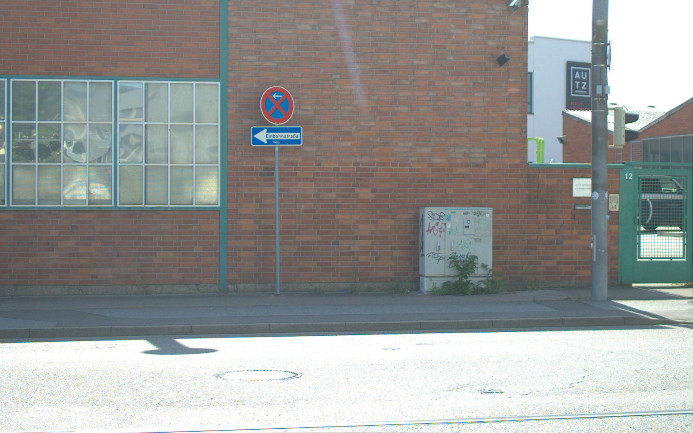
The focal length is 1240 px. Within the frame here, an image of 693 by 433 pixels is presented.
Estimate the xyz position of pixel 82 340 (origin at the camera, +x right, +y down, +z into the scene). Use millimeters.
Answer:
(-3204, 1565, 15143)

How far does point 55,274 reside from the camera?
62.8ft

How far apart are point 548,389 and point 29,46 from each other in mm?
11592

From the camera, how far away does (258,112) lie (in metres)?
19.6

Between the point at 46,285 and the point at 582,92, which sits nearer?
the point at 46,285

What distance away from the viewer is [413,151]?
20000 millimetres

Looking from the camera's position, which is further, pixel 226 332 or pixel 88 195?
pixel 88 195

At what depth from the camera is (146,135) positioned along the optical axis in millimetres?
19275

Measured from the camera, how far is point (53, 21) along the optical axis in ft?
62.6

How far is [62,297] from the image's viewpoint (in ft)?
62.5

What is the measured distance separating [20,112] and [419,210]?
647 centimetres

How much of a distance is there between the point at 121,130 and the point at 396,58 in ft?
14.8

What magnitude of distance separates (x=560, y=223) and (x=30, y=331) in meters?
9.08

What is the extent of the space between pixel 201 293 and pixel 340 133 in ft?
10.9

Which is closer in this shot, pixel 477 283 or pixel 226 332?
pixel 226 332

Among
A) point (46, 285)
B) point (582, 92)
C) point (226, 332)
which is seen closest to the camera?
point (226, 332)

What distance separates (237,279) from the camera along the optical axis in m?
19.6

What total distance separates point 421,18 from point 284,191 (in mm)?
3551

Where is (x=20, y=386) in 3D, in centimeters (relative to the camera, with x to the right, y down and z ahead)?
(-273, 146, 1041)

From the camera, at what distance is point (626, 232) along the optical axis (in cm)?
2062

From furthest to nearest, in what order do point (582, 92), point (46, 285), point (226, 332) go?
point (582, 92) → point (46, 285) → point (226, 332)

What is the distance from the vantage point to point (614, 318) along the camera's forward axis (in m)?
16.9

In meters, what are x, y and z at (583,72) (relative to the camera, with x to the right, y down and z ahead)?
(12.98, -7.51, 67.03)
